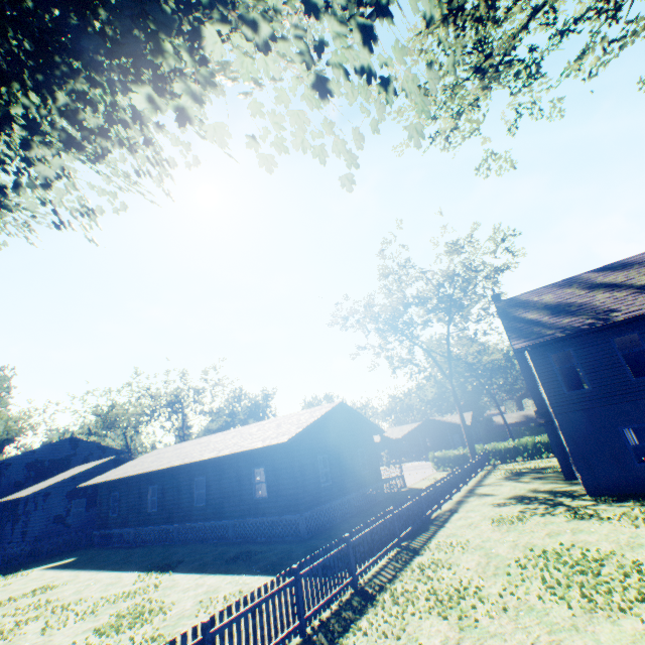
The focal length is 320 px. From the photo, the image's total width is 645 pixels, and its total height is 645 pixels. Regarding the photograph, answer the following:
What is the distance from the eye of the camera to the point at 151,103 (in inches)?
226

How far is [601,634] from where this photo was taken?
17.9 ft

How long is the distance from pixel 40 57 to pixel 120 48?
200 centimetres

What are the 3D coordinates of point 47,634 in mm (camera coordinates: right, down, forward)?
(-8190, 9302, 9617)

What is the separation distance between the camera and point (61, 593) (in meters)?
13.8

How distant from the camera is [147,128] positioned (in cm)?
1096

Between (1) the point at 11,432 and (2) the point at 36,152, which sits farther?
(1) the point at 11,432

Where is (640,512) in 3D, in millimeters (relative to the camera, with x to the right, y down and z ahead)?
(10676, 6378, 10828)

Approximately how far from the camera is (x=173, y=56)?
5.81 meters

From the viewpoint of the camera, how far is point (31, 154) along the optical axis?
7.64 meters

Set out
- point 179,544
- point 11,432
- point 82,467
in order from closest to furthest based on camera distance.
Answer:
1. point 179,544
2. point 82,467
3. point 11,432

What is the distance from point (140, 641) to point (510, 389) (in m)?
56.4

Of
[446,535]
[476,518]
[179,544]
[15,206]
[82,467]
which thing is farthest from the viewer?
[82,467]

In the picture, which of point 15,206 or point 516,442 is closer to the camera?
point 15,206

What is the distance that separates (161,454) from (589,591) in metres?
28.3

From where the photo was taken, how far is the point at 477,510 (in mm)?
15195

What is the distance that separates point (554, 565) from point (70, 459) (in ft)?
147

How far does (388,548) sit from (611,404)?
1183 centimetres

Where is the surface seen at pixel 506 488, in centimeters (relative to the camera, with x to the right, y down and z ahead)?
(1093, 986, 1917)

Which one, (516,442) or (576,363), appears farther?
(516,442)

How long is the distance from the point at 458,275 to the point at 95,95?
1084 inches

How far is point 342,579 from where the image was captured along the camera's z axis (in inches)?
343

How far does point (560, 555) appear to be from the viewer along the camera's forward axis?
865 cm
